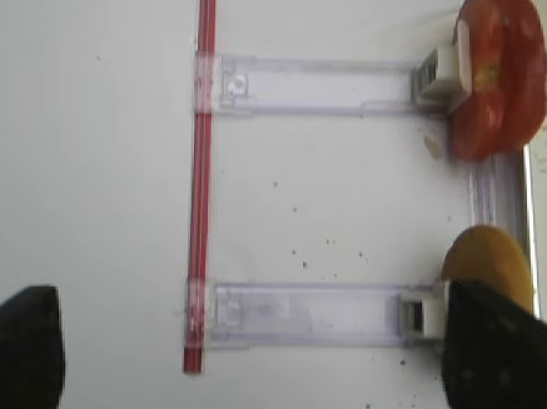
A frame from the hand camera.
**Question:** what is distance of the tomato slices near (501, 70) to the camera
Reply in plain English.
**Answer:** 32.1 cm from the camera.

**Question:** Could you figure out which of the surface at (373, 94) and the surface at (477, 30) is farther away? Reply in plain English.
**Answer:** It's the surface at (373, 94).

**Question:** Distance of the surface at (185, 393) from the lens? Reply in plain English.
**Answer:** I'd estimate 34.5 cm.

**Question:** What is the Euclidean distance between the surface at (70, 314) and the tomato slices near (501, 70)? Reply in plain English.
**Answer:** Roughly 26.9 cm.

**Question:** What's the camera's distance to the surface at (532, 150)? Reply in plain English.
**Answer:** The camera is 37.1 cm from the surface at (532, 150).

